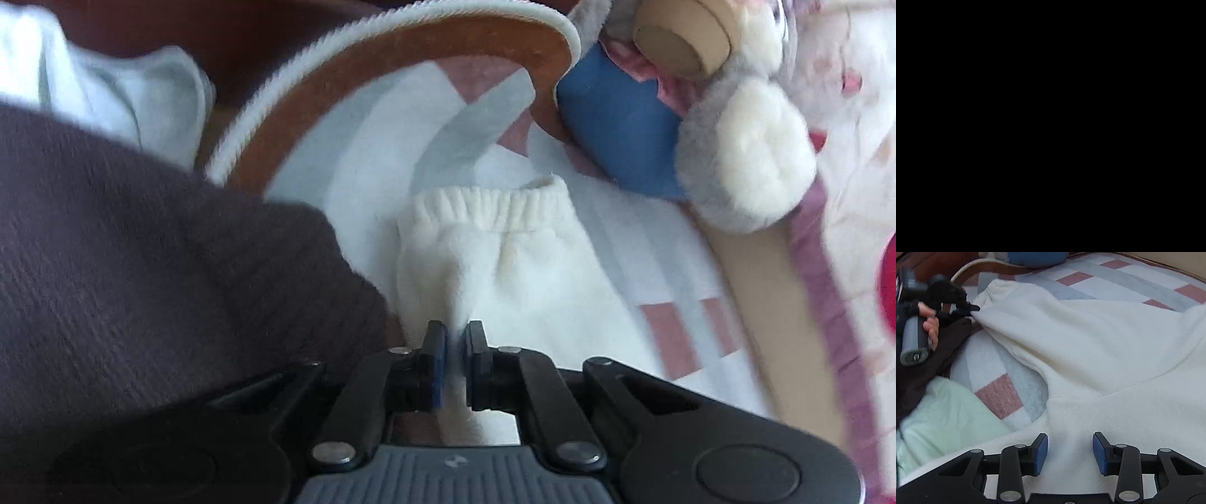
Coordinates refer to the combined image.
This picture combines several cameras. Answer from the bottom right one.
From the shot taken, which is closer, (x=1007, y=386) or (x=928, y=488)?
(x=928, y=488)

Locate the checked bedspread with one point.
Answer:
(1001, 399)

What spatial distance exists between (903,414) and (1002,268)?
467mm

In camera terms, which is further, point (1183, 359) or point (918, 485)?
point (1183, 359)

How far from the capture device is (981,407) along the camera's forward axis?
0.230 meters

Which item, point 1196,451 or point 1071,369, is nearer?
point 1196,451

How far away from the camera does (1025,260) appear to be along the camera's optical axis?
516mm

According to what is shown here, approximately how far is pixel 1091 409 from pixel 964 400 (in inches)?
6.69

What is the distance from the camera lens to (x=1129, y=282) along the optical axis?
35.8cm

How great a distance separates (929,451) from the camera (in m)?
0.194

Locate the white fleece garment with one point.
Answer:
(1126, 356)

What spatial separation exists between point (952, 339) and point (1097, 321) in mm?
265

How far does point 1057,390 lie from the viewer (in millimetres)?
180

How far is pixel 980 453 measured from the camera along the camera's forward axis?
0.088 m

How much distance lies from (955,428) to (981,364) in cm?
12.4

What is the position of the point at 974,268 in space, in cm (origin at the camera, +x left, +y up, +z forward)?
(20.8, 29.2, 45.3)

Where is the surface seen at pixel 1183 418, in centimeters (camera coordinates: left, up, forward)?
(-11.0, -3.2, 14.1)

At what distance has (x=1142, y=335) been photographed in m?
0.239

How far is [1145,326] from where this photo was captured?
9.82 inches
